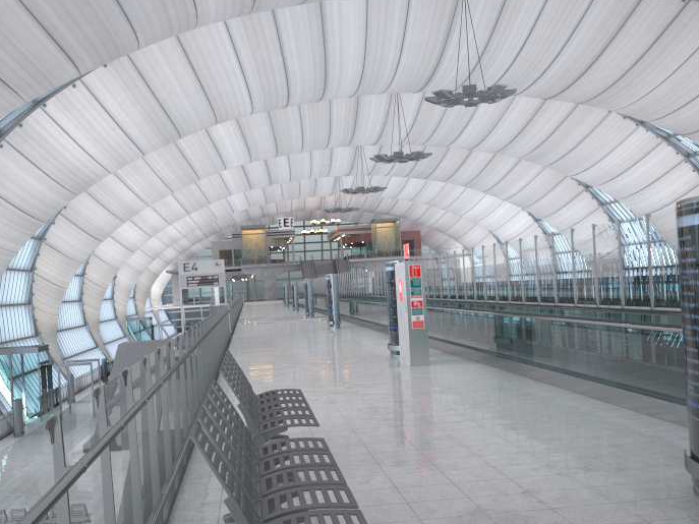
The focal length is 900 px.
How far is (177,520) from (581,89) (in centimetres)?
4606

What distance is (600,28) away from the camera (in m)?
43.3

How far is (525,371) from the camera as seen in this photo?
12935 millimetres

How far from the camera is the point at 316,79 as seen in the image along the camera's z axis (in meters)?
45.3

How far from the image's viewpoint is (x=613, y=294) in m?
13.8

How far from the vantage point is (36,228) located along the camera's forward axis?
4628cm

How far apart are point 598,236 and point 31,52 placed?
18877mm

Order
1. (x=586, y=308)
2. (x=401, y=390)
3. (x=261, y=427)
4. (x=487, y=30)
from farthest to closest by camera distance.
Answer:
(x=487, y=30)
(x=586, y=308)
(x=401, y=390)
(x=261, y=427)

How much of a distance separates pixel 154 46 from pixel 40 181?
29.7 ft

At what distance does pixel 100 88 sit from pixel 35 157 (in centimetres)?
469

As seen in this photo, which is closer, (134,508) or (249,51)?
(134,508)

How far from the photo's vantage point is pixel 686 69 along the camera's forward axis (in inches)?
1787

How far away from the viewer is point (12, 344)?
5582cm

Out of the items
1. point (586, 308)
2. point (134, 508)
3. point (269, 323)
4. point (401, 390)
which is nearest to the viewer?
point (134, 508)

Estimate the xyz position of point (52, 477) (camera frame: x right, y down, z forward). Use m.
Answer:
(-1.05, 0.76, 3.15)

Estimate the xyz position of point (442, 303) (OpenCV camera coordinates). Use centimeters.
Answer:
(253, 114, 2466)

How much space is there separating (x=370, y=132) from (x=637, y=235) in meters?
52.5

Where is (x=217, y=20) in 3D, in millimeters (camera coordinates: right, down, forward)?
(-4619, -8410, 31639)

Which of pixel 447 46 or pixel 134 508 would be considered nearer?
pixel 134 508

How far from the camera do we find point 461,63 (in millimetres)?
45742

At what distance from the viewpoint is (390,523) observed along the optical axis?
18.0 ft

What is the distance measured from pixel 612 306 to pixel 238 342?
46.8 ft

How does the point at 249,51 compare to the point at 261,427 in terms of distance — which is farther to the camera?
the point at 249,51
